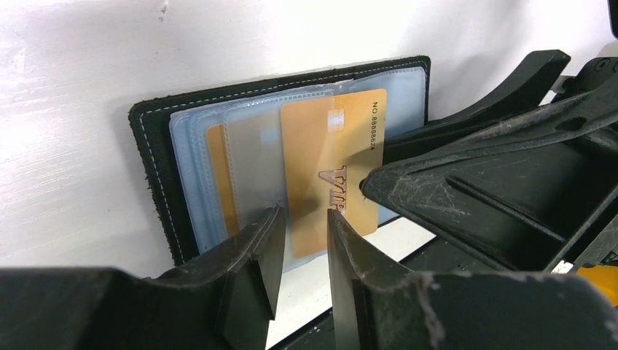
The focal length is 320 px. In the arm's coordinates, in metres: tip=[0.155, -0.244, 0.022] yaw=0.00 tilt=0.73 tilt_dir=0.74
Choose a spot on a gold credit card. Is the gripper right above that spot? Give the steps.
Gold credit card: at (331, 164)
Going straight down, the gripper lands at: (294, 206)
Error right in the picture ≈ 0.020 m
Error up in the picture ≈ 0.018 m
Picture right, in the arm's axes = (cos(yaw), sin(yaw)) = (cos(0.00), sin(0.00)) = (1.000, 0.000)
Picture up, in the arm's axes = (-sin(yaw), cos(yaw)) = (0.000, 1.000)
Move = error right × picture right + error up × picture up = 0.020 × (1.000, 0.000) + 0.018 × (0.000, 1.000) = (0.020, 0.018) m
Target = tip + move = (0.155, -0.244) + (0.020, 0.018) = (0.175, -0.226) m
Length of the move = √(0.020² + 0.018²) = 0.027 m
Lined up (within 0.02 m)? 0.027 ≥ 0.02, so no
